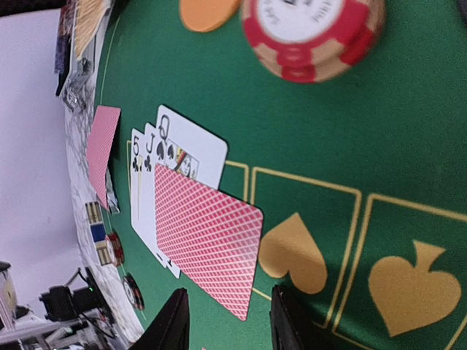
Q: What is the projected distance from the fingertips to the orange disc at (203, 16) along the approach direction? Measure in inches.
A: About 2.4 in.
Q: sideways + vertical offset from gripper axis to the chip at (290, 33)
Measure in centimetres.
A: Move the gripper 1.5 cm right and 9.5 cm up.
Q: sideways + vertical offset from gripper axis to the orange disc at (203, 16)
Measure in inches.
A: Move 0.5 in left and 4.3 in up.
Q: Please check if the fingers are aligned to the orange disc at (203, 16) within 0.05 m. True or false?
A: False.
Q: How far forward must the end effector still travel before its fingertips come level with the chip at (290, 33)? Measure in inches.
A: Approx. 0.2 in.
